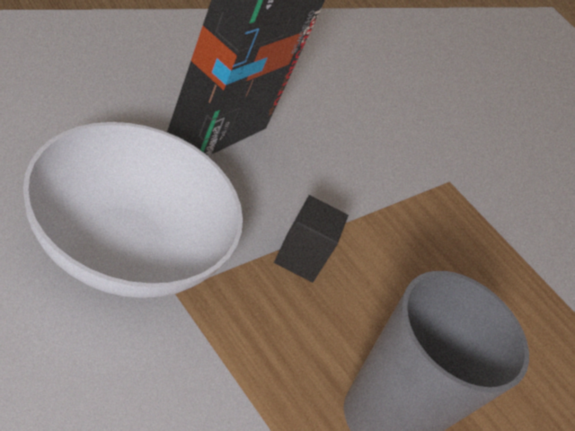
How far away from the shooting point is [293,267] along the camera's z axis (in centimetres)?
55.1

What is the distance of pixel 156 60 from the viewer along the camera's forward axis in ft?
2.19

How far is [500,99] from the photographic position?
84.7cm

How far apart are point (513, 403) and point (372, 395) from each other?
0.15m

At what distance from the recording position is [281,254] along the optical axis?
0.55 metres

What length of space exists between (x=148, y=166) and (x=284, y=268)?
0.12 m

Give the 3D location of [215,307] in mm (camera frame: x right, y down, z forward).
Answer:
(-49, 63, 510)

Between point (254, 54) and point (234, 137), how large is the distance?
96 millimetres

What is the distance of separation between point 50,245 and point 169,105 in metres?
0.23

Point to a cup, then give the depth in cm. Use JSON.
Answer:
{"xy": [454, 341], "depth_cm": 47.8}

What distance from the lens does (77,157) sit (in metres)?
0.52

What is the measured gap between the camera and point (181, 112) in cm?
58.5

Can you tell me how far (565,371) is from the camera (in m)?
0.59

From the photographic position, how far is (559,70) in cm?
95.1

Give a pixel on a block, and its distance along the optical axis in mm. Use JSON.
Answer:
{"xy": [311, 239], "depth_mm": 528}

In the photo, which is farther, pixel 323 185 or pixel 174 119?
pixel 323 185

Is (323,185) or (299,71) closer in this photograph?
(323,185)

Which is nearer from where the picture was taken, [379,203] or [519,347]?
[519,347]

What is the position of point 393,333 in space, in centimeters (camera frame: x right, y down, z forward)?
(6.0, 6.7, 42.6)
